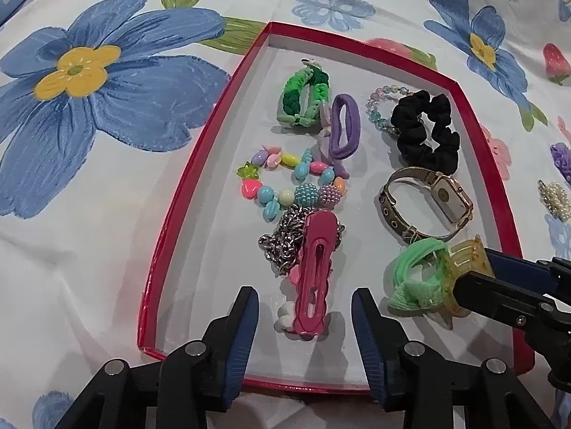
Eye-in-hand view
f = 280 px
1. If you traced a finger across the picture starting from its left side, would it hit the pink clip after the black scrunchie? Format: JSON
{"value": "no"}
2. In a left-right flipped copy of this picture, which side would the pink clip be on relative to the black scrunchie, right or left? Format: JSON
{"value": "right"}
